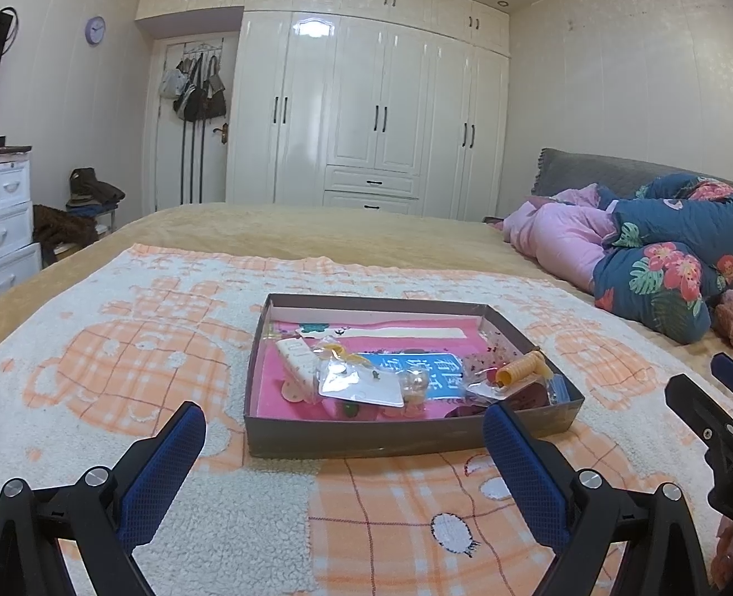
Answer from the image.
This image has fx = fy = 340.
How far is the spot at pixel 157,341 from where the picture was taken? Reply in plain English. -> 0.323 m, roughly.
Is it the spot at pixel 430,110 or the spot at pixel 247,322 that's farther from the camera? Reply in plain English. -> Looks like the spot at pixel 430,110.
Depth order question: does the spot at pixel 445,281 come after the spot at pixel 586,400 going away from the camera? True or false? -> True
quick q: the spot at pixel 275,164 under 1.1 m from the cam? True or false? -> False
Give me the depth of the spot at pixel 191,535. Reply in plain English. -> 0.139 m.
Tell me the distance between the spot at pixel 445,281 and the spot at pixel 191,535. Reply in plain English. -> Roughly 0.607 m.
